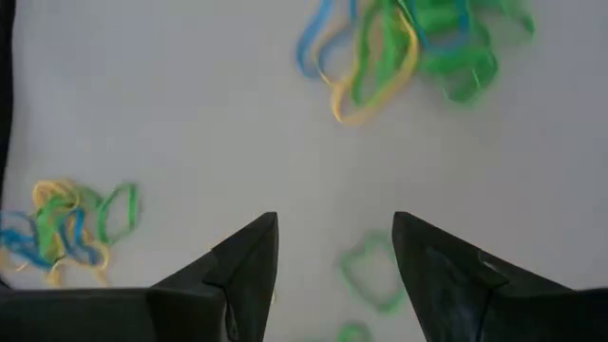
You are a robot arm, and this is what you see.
Q: In this picture, how far from the camera is the point at 375,108? [m] Answer in a sentence.
A: Seen from the camera, the point at 375,108 lies at a depth of 0.233 m.
Q: For this image, determine the depth of the point at 304,217. [m] Answer in a sentence.
A: The depth of the point at 304,217 is 0.262 m.
Q: From this vantage point, how far off is the point at 148,207? [m] Answer in a sentence.
A: The depth at the point at 148,207 is 0.300 m.
Q: Can you tell how far the point at 418,60 is from the camera? [m] Answer in a sentence.
A: The distance from the camera to the point at 418,60 is 0.211 m.
Q: Could you estimate how far the point at 229,189 is from the camera? [m] Answer in a sentence.
A: In this image, the depth of the point at 229,189 is roughly 0.275 m.
Q: Check whether the point at 352,195 lies at a greater depth than the point at 35,123. Answer yes or no.
A: No
